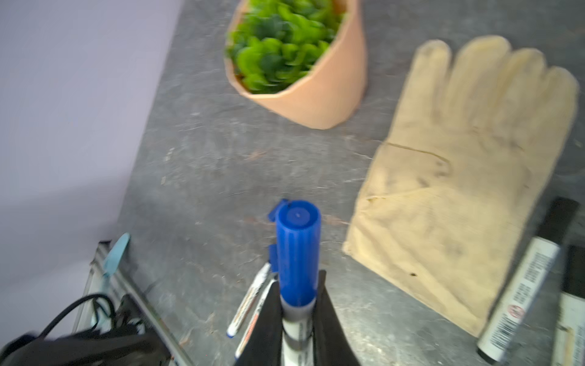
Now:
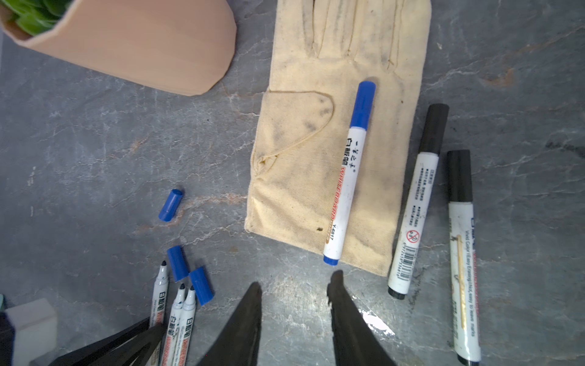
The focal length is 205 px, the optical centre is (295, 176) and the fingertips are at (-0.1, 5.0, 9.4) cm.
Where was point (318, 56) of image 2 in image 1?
[442, 125]
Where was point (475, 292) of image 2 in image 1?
out of view
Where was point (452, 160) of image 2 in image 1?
[577, 256]
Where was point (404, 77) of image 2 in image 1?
[532, 165]
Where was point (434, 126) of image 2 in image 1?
[559, 217]
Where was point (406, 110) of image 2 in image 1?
[528, 195]
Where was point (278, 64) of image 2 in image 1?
[401, 123]
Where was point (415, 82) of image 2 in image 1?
[544, 172]
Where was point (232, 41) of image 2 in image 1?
[361, 94]
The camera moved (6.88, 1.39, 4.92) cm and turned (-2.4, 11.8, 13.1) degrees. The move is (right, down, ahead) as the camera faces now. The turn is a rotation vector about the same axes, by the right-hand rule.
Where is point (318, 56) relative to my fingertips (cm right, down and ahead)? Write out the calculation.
Match in image 1: (442, 125)
Lens distortion: small
Without the rotation = (442, 125) rotated by (2.4, -11.8, -13.1) degrees = (373, 97)
Disparity in x = 373 - 318 = 55 px
Pixels from centre = 373 - 295 = 78 px
Depth = (focal length × move right - pixels from centre × move ahead) / disparity = (205 × 6.88 - 78 × 4.92) / 55 = (1410.4 - 383.76) / 55 = 1026.64 / 55 = 18.7 cm
Right of the camera ≈ 2.0 cm
Down from the camera ≈ -10.2 cm
Offset = (right, down, depth) - fingertips = (2.0, -10.2, 18.7) - (-0.1, 5.0, 9.4) = (2.1, -15.2, 9.3) cm
If I closed now, would that point be between the fingertips? no
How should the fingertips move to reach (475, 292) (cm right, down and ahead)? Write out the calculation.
Match in image 1: out of view, so can't triangulate
Estimated depth ≈ 13.7 cm
Right of the camera ≈ 12.0 cm
Down from the camera ≈ 7.3 cm
Offset = (right, down, depth) - fingertips = (12.0, 7.3, 13.7) - (-0.1, 5.0, 9.4) = (12.1, 2.3, 4.3) cm
If I closed now, would that point be between the fingertips? no
